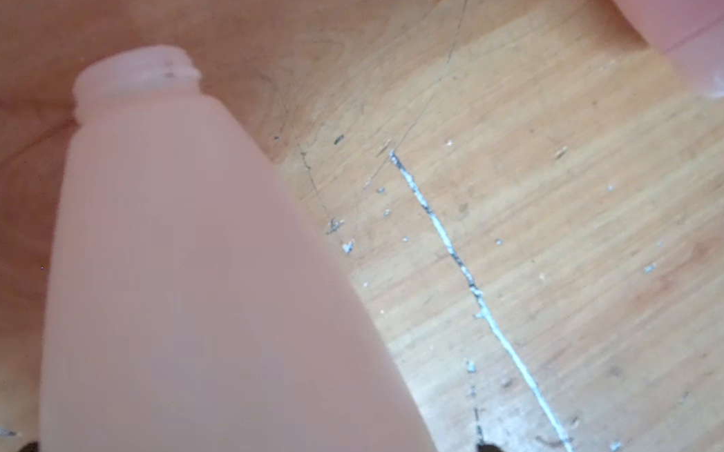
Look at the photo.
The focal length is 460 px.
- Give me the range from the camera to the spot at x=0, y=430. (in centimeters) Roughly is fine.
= 11
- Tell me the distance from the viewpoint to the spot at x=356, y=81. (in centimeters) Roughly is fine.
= 14
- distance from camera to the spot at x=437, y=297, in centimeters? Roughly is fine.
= 15
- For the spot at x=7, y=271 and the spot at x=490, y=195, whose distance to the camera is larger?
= spot at x=490, y=195
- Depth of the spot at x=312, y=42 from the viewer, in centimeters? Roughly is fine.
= 13
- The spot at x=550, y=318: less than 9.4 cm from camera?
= no
